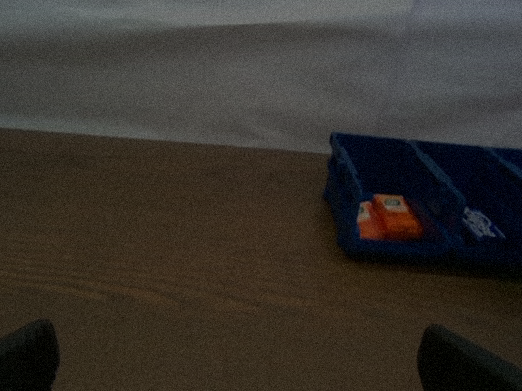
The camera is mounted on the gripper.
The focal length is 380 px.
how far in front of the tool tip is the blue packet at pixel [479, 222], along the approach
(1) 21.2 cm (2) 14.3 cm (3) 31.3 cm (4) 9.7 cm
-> (3) 31.3 cm
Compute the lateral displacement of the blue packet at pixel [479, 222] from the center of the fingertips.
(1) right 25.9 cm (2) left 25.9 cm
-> (1) right 25.9 cm
